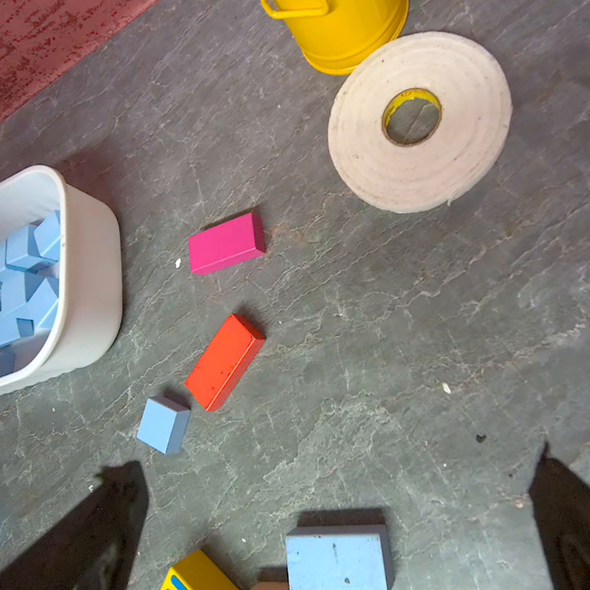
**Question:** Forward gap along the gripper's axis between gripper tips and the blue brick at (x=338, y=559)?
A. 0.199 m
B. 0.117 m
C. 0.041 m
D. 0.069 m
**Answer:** D

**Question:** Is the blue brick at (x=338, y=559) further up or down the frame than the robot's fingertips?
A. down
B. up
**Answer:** A

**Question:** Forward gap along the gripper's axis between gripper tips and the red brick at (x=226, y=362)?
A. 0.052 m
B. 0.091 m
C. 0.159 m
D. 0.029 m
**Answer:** C

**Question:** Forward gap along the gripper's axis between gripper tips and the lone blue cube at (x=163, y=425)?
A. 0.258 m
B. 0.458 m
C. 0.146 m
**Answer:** C

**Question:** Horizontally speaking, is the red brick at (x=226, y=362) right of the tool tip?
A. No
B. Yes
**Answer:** A

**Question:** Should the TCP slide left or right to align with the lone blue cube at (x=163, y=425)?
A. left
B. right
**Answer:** A

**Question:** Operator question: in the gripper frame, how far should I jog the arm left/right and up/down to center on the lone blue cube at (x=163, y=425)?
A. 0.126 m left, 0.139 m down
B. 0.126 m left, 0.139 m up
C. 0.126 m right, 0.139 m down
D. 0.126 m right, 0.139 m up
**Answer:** A

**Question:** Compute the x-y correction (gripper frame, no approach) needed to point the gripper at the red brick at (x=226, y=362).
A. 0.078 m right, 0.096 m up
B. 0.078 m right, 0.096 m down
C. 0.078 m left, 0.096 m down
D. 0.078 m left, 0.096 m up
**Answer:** C

